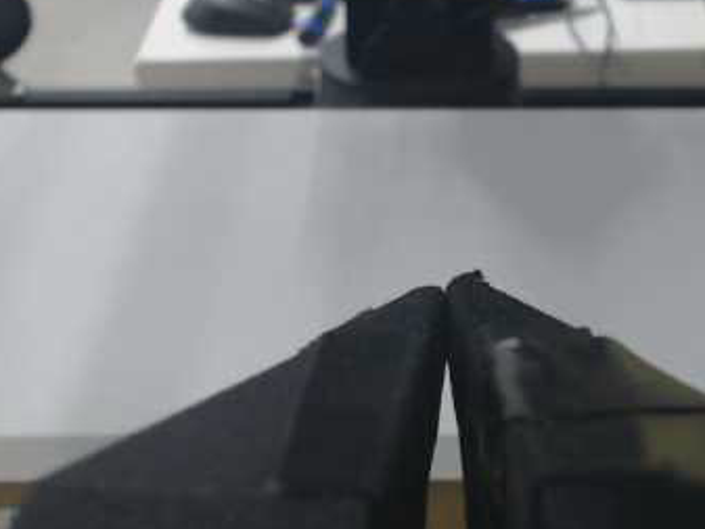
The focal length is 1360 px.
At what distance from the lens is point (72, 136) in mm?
539

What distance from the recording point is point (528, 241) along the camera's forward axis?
1.491 feet

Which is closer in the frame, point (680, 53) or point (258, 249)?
point (258, 249)

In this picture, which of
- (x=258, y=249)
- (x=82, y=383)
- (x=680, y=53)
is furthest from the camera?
(x=680, y=53)

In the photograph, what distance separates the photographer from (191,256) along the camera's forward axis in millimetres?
452

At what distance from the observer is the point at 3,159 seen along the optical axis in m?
0.521

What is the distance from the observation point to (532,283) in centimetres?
43.0

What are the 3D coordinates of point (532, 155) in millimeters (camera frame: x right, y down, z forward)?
(68, -41, 514)

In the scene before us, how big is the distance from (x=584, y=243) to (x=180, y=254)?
13.4 centimetres

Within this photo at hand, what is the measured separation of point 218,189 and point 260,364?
117 mm

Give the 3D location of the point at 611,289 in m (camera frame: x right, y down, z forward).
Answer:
(0.081, 0.008, 0.424)

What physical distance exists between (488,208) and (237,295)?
0.330 feet

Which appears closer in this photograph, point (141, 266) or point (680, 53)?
point (141, 266)

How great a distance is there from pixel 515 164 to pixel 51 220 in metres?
0.169

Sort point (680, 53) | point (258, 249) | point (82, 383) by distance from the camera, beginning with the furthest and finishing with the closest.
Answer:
point (680, 53) > point (258, 249) > point (82, 383)

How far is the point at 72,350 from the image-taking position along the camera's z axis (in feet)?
1.332

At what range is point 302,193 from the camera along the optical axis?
0.490 meters

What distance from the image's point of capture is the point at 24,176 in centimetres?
50.8

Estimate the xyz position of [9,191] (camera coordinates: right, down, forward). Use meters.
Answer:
(-0.124, -0.026, 0.498)

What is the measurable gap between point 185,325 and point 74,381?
40 mm

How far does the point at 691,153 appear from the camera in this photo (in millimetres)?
512

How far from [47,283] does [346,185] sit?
0.116m
